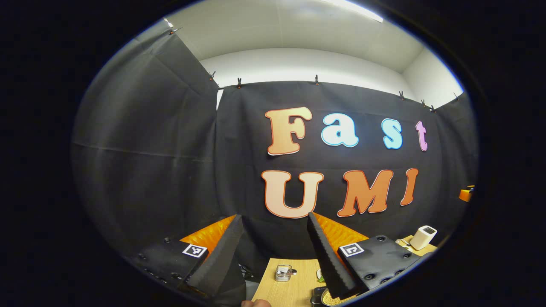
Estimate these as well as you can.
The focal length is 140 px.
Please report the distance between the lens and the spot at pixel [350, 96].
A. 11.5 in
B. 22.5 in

B.

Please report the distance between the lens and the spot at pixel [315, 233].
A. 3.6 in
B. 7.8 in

A.

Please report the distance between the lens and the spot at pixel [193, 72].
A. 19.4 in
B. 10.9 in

A.

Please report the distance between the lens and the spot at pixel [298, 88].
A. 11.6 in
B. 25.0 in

B.

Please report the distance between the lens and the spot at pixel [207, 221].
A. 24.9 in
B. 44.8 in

A.

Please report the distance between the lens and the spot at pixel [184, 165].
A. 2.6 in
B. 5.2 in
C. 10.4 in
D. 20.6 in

D.

